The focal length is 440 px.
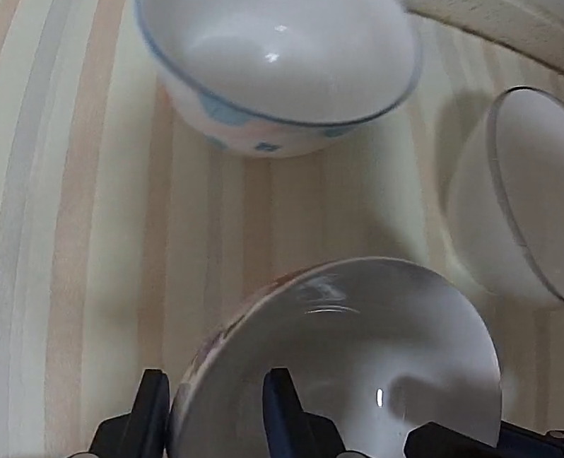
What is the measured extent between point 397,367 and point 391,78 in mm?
123

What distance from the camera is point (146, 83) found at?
210 mm

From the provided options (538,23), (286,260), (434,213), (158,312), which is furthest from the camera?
(538,23)

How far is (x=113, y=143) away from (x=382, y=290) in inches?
5.57

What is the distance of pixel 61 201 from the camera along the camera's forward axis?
0.181 m

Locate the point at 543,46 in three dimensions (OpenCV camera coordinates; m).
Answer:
(0.238, -0.164, 0.309)

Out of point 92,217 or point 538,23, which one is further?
point 538,23

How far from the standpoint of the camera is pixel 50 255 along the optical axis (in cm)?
17.3

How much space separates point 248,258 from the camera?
0.649 feet

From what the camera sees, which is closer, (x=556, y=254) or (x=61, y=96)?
(x=61, y=96)

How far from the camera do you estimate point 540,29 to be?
29.4 cm

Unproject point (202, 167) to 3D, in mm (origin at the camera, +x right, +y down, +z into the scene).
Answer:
(-38, -30, 204)

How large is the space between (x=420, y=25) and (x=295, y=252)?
0.670ft

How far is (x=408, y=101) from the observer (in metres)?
0.255

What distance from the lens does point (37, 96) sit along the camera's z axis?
19.2 cm

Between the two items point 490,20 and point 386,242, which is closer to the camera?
point 386,242

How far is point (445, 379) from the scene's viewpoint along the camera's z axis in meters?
0.139

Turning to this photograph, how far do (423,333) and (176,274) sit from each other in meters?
0.108

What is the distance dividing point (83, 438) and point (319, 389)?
0.340ft

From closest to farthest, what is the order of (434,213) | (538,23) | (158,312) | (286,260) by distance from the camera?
1. (158,312)
2. (286,260)
3. (434,213)
4. (538,23)

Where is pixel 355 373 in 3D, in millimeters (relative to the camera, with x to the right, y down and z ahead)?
(27, 50, 146)

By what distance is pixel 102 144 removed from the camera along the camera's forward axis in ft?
0.637

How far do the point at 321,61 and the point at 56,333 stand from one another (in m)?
0.196
